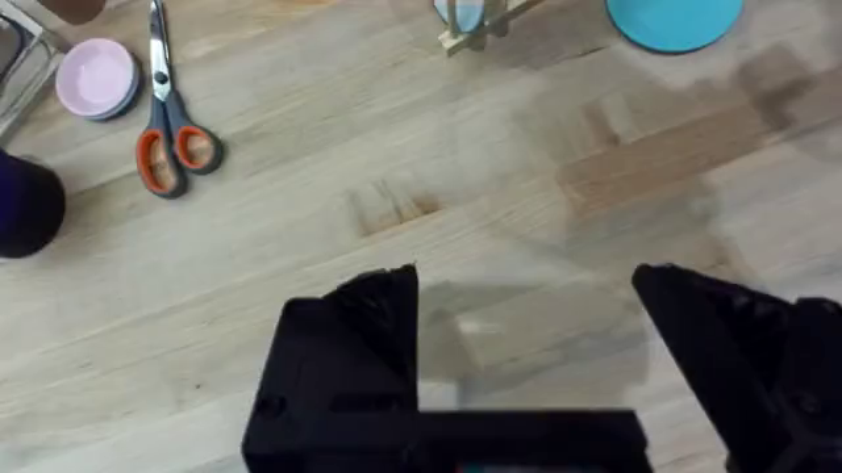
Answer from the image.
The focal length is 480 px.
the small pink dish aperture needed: 85 mm
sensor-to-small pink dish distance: 466 mm
